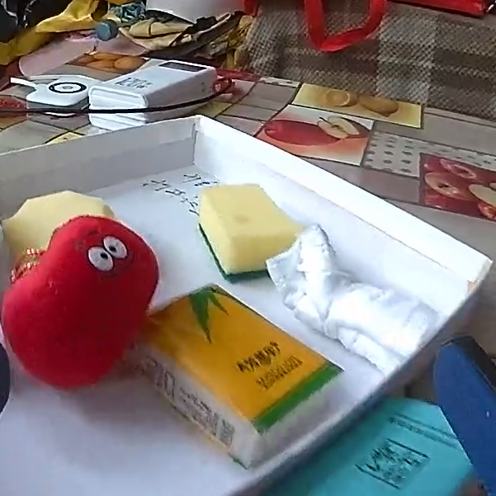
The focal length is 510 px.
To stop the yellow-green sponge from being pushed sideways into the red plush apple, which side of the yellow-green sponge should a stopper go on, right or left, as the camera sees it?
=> left
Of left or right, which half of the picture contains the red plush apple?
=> left
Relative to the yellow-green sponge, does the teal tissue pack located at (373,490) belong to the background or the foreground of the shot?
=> the foreground
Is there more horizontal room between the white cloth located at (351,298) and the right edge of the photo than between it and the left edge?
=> no
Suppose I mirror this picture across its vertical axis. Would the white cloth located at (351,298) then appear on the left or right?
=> left
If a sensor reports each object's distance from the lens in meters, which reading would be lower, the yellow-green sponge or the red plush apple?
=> the red plush apple
